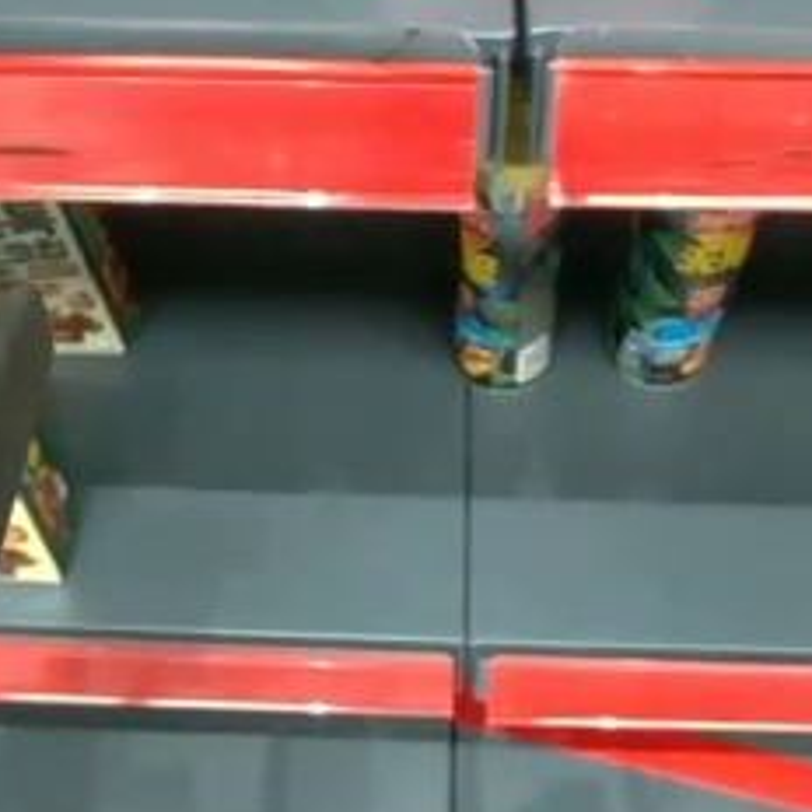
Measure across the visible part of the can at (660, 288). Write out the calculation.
Actual size ~ 6.1 cm
Endpoints: (625, 280), (724, 305)
Size in the image = sqrt((724 - 625)**2 + (305 - 280)**2) = 102 px
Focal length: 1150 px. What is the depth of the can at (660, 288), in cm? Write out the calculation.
Distance = focal length * actual size / size in the image = 1150 * 6.1 / 102 = 68.8 cm
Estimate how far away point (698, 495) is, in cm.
71.6
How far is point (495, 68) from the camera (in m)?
0.315
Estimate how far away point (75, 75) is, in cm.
31.1
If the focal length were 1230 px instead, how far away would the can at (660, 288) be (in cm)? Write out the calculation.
Distance = focal length * actual size / size in the image = 1230 * 6.1 / 102 = 73.6 cm
